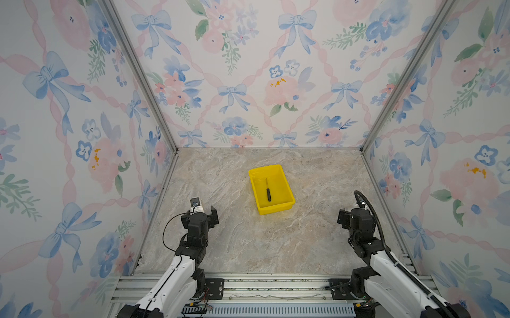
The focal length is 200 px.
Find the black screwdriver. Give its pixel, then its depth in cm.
(268, 189), 102.9 cm
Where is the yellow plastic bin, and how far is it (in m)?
(283, 198), 0.988 m
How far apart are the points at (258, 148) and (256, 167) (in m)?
0.14
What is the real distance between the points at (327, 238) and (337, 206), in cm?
18.4
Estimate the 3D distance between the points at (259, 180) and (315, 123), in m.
0.45
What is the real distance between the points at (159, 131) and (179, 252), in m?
0.74
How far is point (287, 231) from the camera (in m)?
0.90
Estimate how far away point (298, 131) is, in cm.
116.2
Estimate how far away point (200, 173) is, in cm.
111.0
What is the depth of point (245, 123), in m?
1.12
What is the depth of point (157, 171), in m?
1.08
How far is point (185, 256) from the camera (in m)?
0.60
